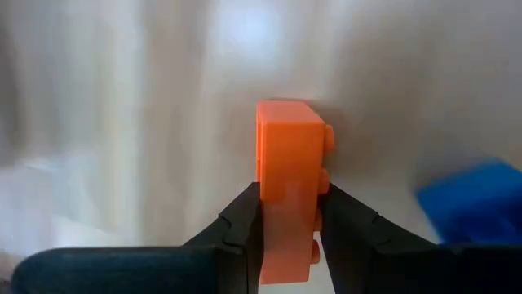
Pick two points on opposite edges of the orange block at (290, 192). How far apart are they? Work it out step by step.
Physical size ≈ 2.2 cm
Opposite edges: (260, 192), (325, 192)
Apparent size = 325 - 260 = 65 px
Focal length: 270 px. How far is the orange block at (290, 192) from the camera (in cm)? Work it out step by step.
Depth = focal length * physical size / apparent size = 270 * 2.2 / 65 = 9.1 cm
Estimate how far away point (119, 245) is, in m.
0.164
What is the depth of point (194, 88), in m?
0.116
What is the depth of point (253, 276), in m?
0.072
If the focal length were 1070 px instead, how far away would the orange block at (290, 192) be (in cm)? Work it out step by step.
Depth = focal length * physical size / apparent size = 1070 * 2.2 / 65 = 36.2 cm
